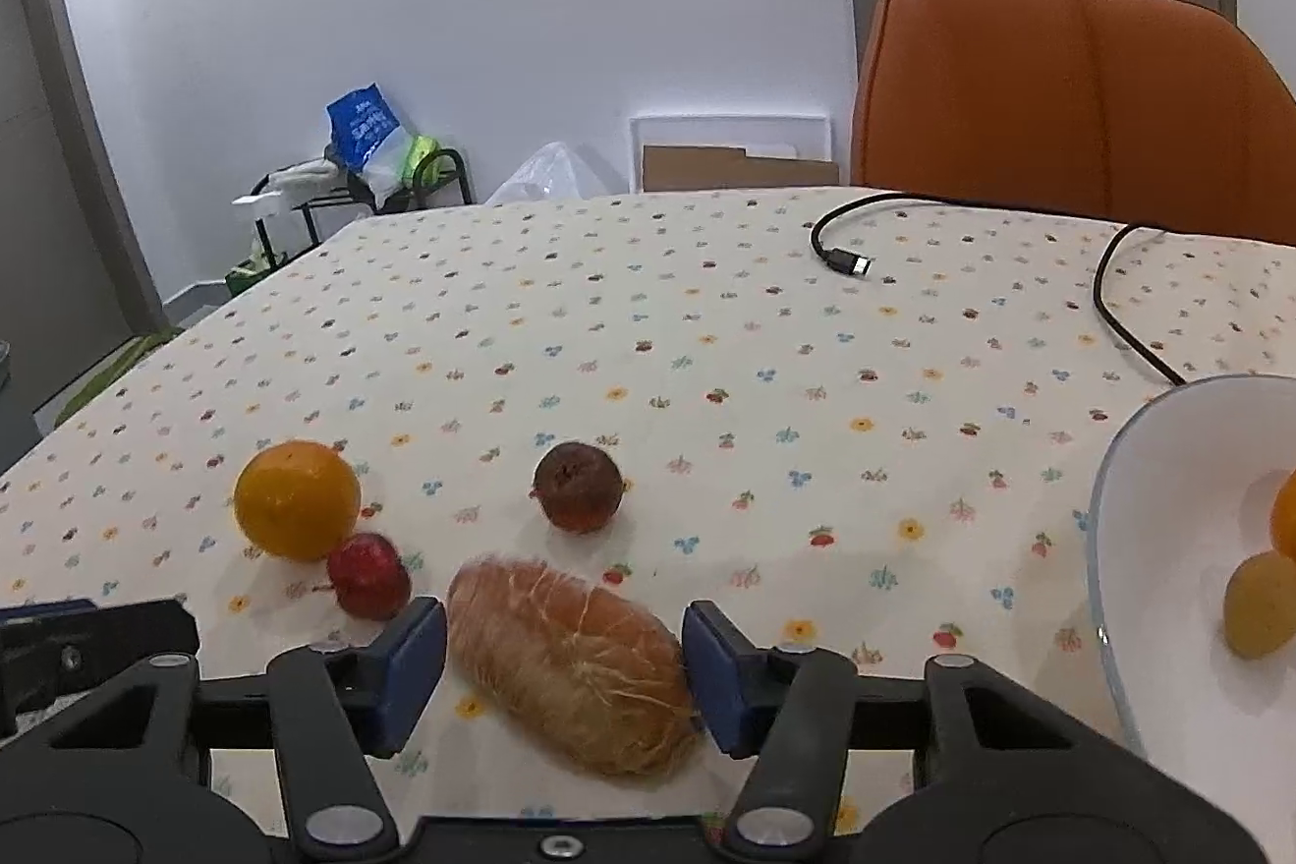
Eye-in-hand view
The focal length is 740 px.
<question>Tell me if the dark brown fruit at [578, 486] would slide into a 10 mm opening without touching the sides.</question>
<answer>no</answer>
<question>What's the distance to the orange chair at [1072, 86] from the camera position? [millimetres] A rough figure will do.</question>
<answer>Close to 415 mm.</answer>
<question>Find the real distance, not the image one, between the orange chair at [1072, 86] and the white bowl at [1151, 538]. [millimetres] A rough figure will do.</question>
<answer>approx 480 mm</answer>
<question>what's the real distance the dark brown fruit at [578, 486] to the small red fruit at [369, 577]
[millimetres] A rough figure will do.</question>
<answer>I'd say 62 mm.</answer>
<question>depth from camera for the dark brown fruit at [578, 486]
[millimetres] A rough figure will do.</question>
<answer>Close to 203 mm.</answer>
